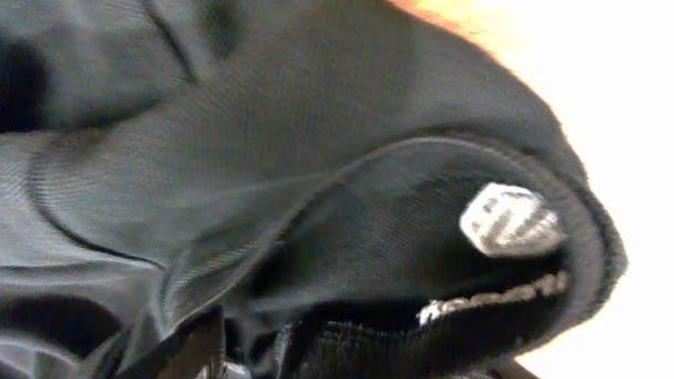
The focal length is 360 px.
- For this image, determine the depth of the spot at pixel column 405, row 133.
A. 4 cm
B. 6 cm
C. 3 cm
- B
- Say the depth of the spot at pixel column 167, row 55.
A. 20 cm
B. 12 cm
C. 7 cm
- C
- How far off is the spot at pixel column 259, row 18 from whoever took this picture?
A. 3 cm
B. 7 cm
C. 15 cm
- B
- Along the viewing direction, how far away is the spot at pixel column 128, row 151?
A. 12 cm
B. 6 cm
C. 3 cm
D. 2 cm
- B
